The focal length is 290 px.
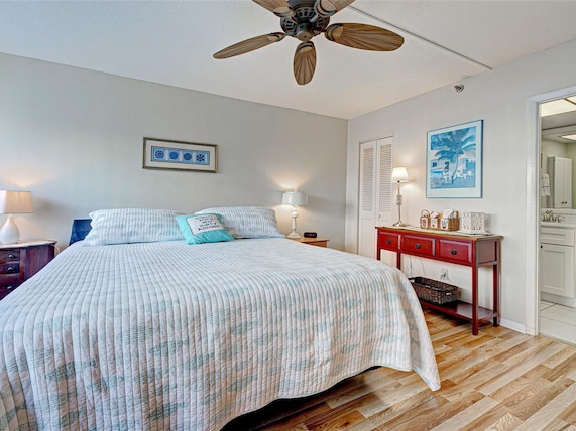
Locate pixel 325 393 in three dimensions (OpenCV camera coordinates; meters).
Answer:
(0.22, 1.04, 1.73)

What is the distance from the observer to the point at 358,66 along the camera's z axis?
2.84 meters

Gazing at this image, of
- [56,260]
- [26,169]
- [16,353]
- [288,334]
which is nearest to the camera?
[16,353]

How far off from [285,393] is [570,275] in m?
3.62

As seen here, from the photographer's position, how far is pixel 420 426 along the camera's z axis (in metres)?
1.48

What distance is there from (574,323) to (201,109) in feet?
14.5

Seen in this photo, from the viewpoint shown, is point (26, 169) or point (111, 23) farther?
point (26, 169)

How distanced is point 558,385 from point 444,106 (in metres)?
2.66

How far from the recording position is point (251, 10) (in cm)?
202

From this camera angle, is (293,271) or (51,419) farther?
(293,271)

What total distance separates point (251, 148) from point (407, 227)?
214cm

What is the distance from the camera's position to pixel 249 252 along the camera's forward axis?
2187mm

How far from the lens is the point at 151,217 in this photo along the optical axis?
2.74 meters

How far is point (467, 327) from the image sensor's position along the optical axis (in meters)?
2.72

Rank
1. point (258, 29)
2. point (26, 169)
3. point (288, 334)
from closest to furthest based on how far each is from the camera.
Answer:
1. point (288, 334)
2. point (258, 29)
3. point (26, 169)

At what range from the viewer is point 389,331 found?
1646mm

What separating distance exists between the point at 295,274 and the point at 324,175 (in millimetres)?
3093

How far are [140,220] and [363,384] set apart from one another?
224 cm

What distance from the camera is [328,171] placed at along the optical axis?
4.47 metres

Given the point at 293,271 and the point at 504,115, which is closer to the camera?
the point at 293,271

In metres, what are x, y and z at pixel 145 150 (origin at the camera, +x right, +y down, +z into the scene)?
(-1.56, -0.71, 3.18)

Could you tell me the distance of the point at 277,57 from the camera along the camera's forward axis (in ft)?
8.67

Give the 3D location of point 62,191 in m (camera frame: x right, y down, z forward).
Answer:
(-2.23, -0.23, 2.85)
